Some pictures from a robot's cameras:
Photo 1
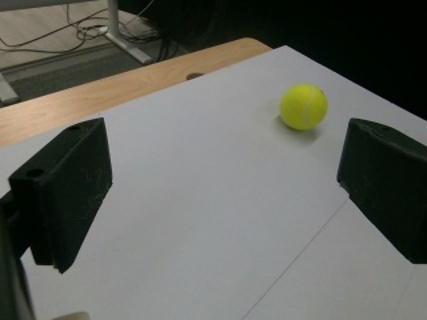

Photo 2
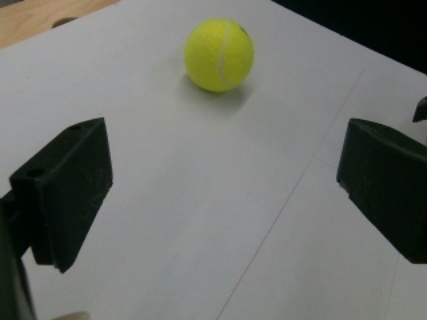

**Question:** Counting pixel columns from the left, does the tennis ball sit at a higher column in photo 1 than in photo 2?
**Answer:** yes

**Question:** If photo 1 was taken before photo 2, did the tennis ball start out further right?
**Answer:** yes

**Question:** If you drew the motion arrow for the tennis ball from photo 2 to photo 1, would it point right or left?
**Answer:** right

